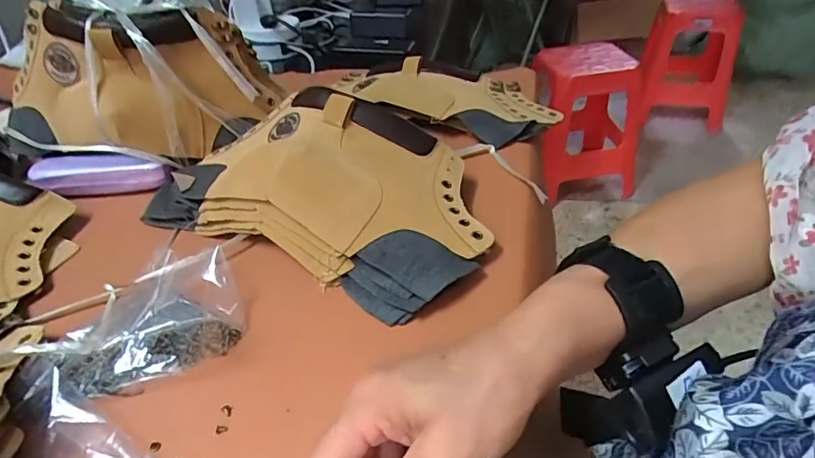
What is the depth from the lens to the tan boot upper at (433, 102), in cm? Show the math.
Edge pixels: (332, 85), (562, 119)
Physical size across the view ≈ 28.1 cm
Size in pixels = √((562 - 332)² + (119 - 85)²) = 232 px
Focal length ≈ 480 px
Depth = focal length · physical size / size in pixels = 480 · 28.1 / 232 = 58.1 cm
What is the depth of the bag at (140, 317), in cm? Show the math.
Edge pixels: (54, 364), (236, 284)
Physical size across the view ≈ 14.6 cm
Size in pixels = √((236 - 54)² + (364 - 284)²) = 199 px
Depth = focal length · physical size / size in pixels = 480 · 14.6 / 199 = 35.2 cm
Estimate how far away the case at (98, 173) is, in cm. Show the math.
Edge pixels: (27, 177), (169, 172)
Physical size across the view ≈ 14.7 cm
Size in pixels = √((169 - 27)² + (177 - 172)²) = 142 px
Depth = focal length · physical size / size in pixels = 480 · 14.7 / 142 = 49.7 cm
